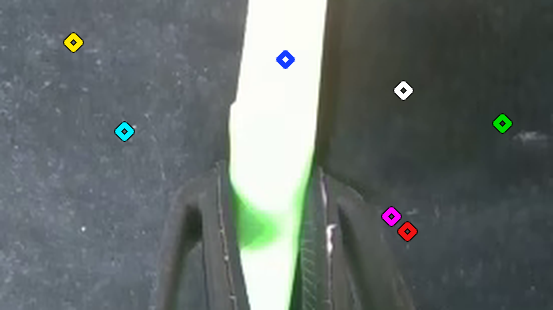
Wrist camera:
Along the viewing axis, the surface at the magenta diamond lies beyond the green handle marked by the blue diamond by 2.1 centimeters.
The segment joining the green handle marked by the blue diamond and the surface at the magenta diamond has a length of 4.1 centimeters.
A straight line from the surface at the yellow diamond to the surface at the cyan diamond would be 1.8 centimeters long.
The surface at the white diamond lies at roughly 11.9 centimeters from the camera.
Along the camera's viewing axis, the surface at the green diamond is 12.3 centimeters out.
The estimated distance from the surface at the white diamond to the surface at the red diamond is 3.1 centimeters.
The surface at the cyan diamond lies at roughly 12.0 centimeters from the camera.
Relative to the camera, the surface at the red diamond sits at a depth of 13.4 centimeters.
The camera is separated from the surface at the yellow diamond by 11.2 centimeters.
